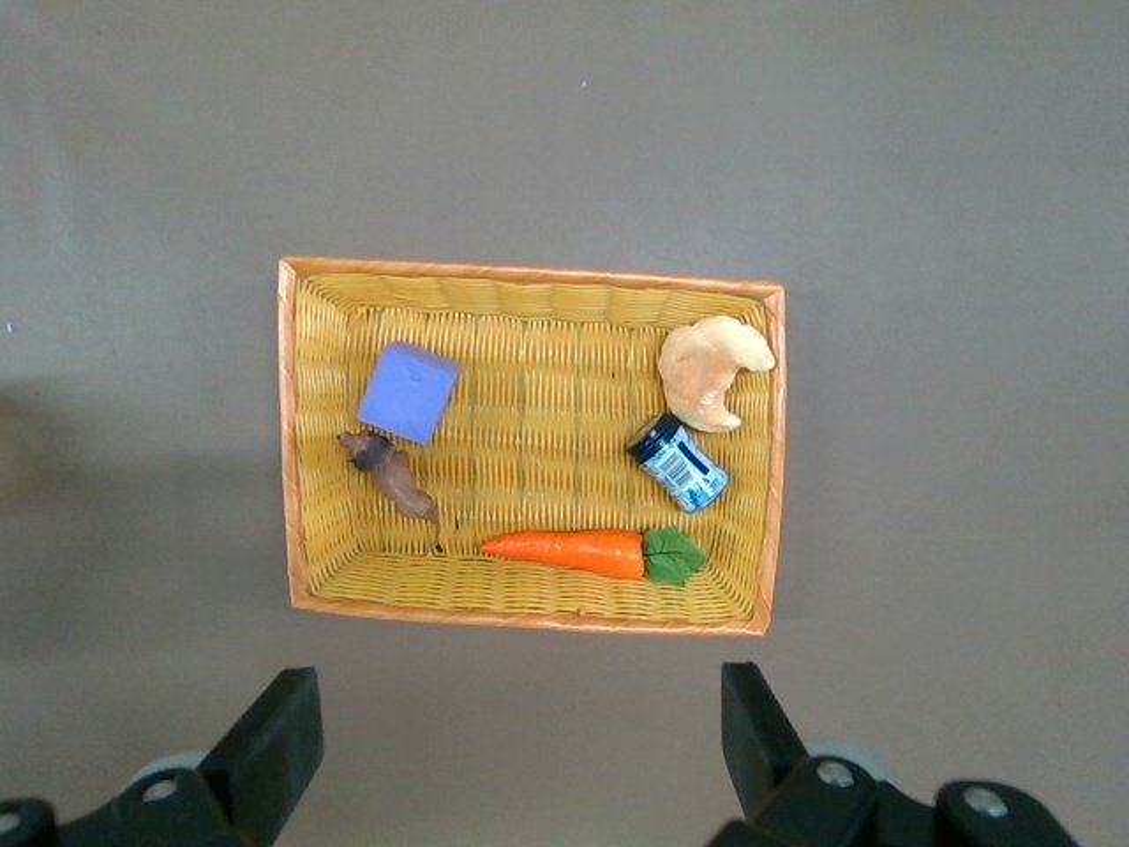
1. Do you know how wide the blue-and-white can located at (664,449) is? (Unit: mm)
44
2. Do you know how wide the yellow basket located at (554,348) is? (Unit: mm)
395
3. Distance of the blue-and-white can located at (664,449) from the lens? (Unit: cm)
55.9
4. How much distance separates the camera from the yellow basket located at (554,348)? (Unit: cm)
59.2
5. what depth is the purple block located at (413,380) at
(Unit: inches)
21.0
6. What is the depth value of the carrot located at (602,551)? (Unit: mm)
585
